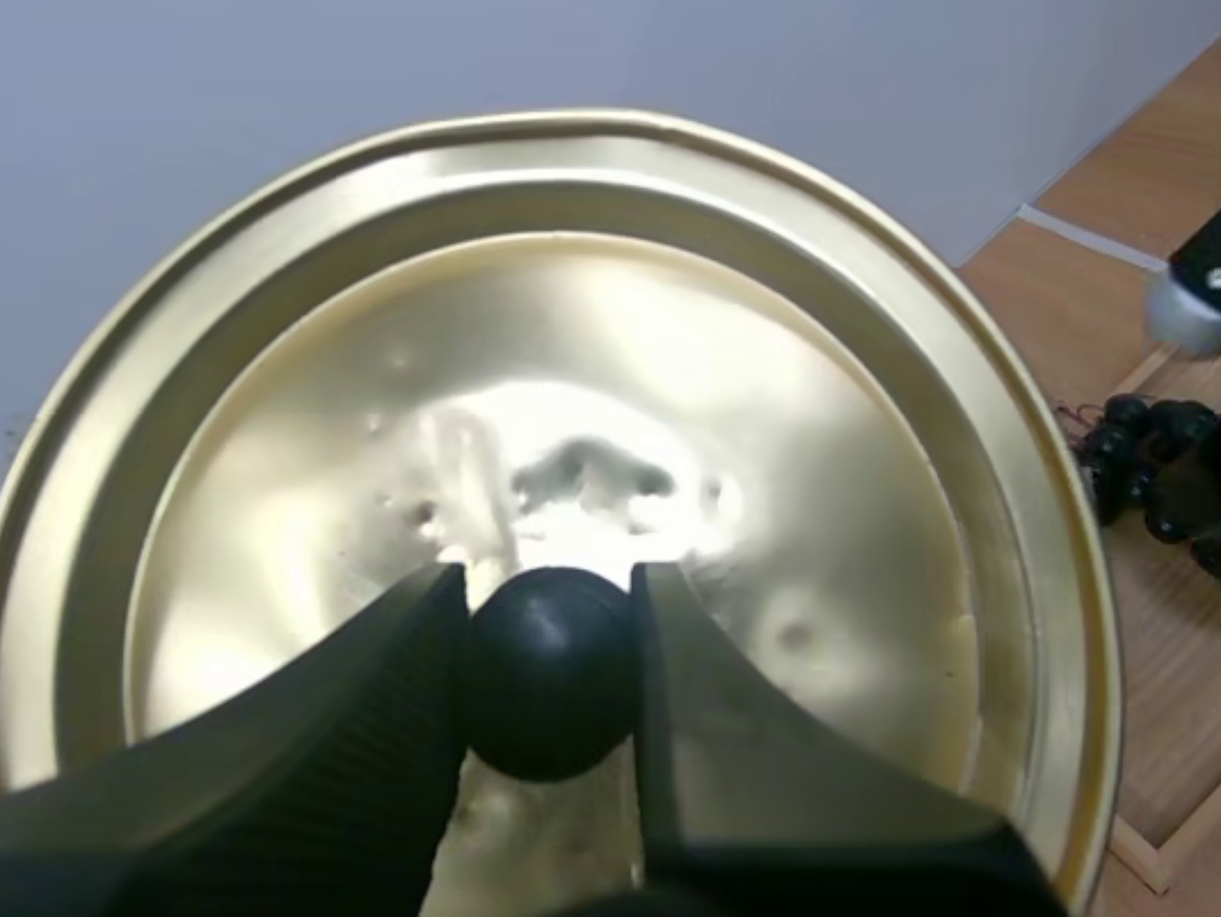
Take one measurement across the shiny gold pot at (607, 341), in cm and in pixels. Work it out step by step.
Actual size ≈ 16.5 cm
Edge pixels: (35, 429), (1093, 536)
Size in the image = √((1093 − 35)² + (536 − 429)²) = 1063 px
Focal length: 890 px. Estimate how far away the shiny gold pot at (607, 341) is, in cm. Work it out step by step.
Depth = focal length × actual size / size in the image = 890 × 16.5 / 1063 = 13.8 cm
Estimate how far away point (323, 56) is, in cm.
31.7
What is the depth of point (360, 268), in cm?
15.3
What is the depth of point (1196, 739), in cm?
38.2
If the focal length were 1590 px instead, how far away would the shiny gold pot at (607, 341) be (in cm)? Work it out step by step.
Depth = focal length × actual size / size in the image = 1590 × 16.5 / 1063 = 24.7 cm
